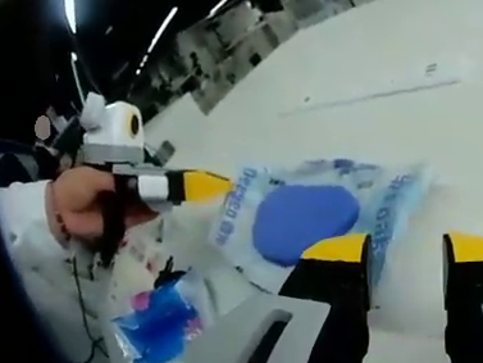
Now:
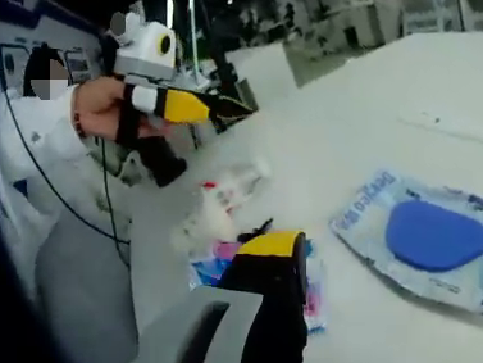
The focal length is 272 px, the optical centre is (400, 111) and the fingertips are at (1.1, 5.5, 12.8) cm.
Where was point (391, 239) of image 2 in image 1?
[258, 239]
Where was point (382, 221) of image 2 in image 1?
[250, 222]
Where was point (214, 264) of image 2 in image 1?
[133, 316]
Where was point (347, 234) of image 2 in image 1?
[225, 247]
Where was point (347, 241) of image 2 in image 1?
[225, 255]
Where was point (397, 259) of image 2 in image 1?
[265, 259]
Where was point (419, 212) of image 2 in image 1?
[284, 199]
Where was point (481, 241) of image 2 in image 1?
[348, 209]
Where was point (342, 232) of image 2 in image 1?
[221, 248]
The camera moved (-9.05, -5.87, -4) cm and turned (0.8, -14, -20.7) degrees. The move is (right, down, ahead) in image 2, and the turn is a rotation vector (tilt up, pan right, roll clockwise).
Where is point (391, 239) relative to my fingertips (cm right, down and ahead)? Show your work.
Match in image 1: (258, 239)
Lens distortion: too large to triangulate
Estimated depth ≈ 24.7 cm
Right of the camera ≈ -0.9 cm
Down from the camera ≈ 12.7 cm
From the fingertips = (right, down, depth) - fingertips = (-0.9, 12.7, 24.7) - (1.1, 5.5, 12.8) = (-2.0, 7.2, 11.9) cm
Would closing now pinch that exact spot? no
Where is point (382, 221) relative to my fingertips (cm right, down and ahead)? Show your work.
Match in image 1: (250, 222)
Lens distortion: too large to triangulate
Estimated depth ≈ 28.0 cm
Right of the camera ≈ -2.0 cm
Down from the camera ≈ 12.1 cm
From the fingertips = (right, down, depth) - fingertips = (-2.0, 12.1, 28.0) - (1.1, 5.5, 12.8) = (-3.1, 6.6, 15.2) cm
Would closing now pinch that exact spot? no
